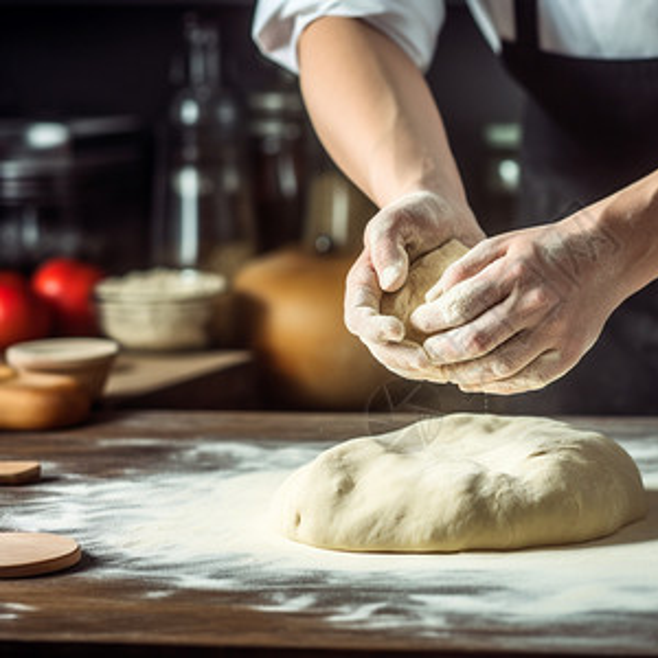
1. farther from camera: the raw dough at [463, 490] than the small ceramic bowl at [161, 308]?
Nope.
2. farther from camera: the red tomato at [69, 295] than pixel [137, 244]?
Nope.
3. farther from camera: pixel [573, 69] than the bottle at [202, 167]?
Nope.
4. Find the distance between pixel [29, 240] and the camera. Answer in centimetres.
250.7 centimetres.
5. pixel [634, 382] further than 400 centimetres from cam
Nope.
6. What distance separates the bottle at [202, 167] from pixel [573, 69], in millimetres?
658 millimetres.
